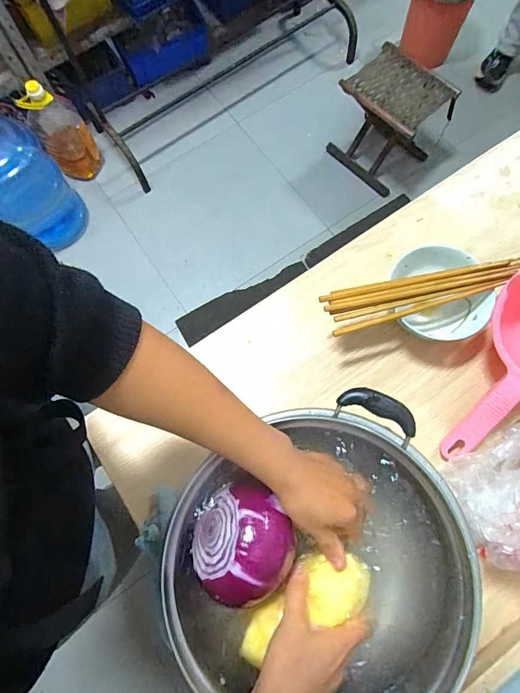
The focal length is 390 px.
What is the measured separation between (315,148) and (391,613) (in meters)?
1.531

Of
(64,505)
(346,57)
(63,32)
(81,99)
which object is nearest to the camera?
(64,505)

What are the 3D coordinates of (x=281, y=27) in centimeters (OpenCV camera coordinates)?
(9.2, -137.9, 167.8)

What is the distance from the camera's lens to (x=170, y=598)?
0.366 m

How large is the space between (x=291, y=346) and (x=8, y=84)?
140.6cm

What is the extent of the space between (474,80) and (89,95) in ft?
4.863

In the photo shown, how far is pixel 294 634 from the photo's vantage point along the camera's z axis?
0.328 metres

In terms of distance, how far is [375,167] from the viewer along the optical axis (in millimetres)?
1439

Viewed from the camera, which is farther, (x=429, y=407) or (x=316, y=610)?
(x=429, y=407)

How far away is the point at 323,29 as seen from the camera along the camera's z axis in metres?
1.604

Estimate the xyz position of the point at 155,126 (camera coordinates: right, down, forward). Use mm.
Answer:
(-405, -855, 1506)

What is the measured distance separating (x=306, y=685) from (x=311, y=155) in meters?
1.571

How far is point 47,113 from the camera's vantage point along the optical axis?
130.7 centimetres

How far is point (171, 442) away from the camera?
19.79 inches

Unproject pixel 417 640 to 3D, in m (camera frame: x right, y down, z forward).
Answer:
(0.147, 0.275, 0.363)

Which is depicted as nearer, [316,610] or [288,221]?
[316,610]

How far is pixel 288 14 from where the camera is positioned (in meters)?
1.678

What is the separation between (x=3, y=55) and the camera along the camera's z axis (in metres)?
1.171

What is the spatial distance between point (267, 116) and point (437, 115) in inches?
25.00

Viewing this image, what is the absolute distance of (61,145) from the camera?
54.03 inches

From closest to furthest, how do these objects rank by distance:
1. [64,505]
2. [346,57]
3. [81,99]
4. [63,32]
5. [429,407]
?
1. [64,505]
2. [429,407]
3. [63,32]
4. [81,99]
5. [346,57]

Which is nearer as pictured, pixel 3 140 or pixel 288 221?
pixel 3 140

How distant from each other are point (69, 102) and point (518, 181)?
1.430 metres
